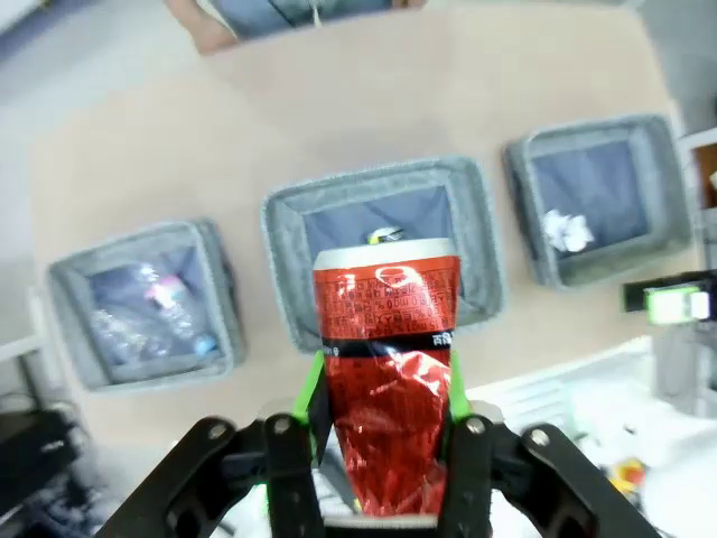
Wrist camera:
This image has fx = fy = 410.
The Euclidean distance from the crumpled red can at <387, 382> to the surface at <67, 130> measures 29.2 inches.
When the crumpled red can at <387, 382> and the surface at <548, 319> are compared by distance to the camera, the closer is the crumpled red can at <387, 382>.
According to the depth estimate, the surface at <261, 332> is 23.1 inches from the camera.
